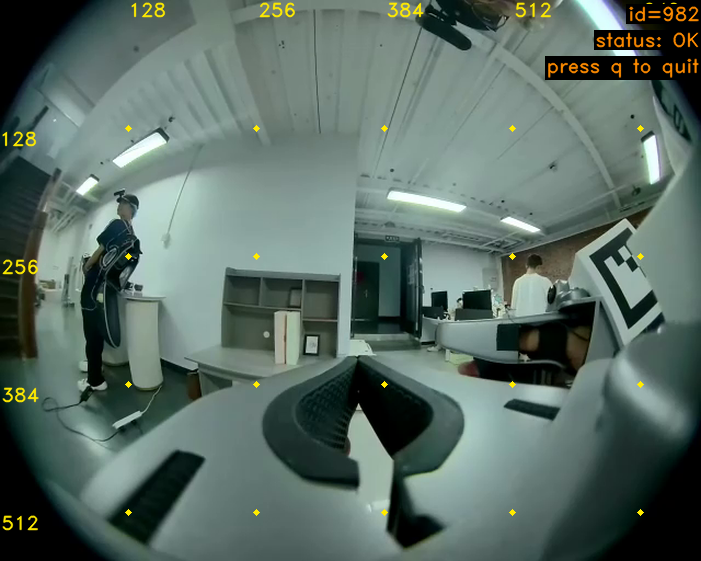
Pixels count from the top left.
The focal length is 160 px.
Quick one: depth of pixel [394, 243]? 4.0 m.
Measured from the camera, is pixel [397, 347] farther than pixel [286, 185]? Yes.
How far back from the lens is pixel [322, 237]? 1.3 m.
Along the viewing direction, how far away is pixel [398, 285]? 4.6 m.
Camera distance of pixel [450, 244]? 4.1 m.
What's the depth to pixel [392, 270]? 4.6 m.
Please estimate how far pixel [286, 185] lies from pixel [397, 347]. 3.8 m.
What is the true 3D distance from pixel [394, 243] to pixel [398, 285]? 1.2 m.
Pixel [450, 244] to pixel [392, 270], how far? 1.8 m.
